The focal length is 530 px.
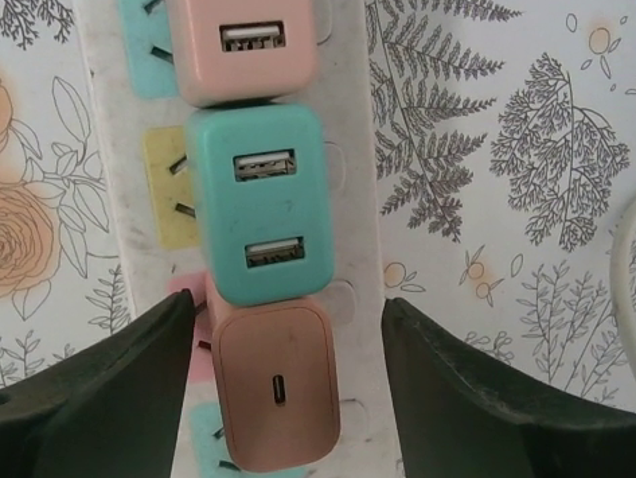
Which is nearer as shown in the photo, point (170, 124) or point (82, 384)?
point (82, 384)

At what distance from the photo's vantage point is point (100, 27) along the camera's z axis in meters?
0.132

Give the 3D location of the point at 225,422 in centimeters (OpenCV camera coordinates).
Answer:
(-2.1, 4.1, 11.9)

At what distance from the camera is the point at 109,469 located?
82mm

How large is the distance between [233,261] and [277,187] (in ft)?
0.057

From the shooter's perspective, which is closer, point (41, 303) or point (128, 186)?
point (128, 186)

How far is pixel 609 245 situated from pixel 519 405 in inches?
6.83

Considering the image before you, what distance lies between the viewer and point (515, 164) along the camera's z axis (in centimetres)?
20.2

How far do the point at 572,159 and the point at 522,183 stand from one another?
22mm

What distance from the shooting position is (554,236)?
213 mm

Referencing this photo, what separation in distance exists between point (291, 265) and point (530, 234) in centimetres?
13.4

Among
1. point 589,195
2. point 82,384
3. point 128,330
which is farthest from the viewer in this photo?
point 589,195

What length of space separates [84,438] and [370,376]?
115 mm

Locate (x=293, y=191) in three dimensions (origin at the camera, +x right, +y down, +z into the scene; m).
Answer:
(-0.005, -0.009, 0.107)

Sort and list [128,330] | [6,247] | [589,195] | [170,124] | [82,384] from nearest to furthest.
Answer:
[82,384] < [128,330] < [170,124] < [6,247] < [589,195]

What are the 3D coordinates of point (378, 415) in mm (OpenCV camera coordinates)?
(20, 59, 178)

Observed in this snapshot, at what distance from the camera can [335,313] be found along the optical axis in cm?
16.6

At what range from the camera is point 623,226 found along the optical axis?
0.716 feet

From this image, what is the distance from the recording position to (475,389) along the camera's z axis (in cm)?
8.2

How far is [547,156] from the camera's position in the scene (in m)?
0.205

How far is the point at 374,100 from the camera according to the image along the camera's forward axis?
18.4cm

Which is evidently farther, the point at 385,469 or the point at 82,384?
the point at 385,469

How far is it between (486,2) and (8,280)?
0.187 metres
